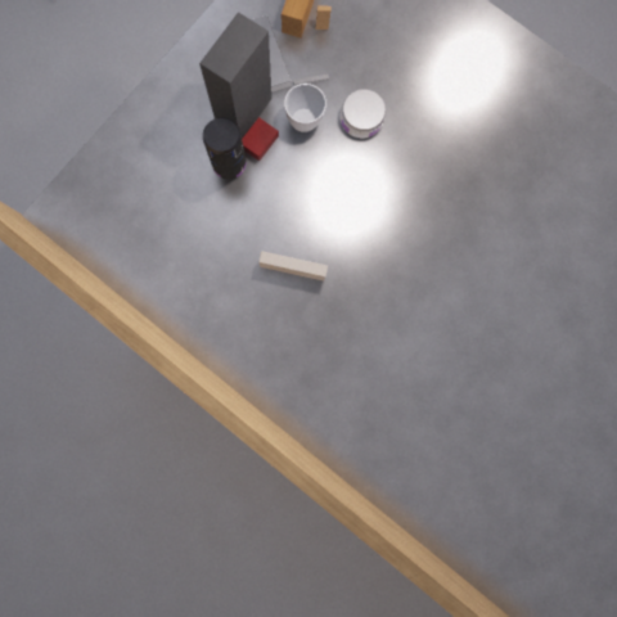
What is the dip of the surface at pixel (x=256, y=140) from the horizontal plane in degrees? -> 0
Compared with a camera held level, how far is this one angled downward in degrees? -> 82
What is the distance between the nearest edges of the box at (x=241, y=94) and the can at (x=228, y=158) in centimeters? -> 1.7
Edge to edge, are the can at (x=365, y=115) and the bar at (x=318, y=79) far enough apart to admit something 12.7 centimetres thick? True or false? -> false
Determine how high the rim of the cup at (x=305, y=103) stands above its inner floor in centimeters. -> 6.3
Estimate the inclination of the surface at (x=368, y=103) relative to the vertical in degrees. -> 90
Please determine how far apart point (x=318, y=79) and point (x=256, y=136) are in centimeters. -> 17.5
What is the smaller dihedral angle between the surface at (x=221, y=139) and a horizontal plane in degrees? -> 0
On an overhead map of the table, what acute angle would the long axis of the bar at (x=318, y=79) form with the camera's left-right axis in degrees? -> 11
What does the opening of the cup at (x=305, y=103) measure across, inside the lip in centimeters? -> 7.2
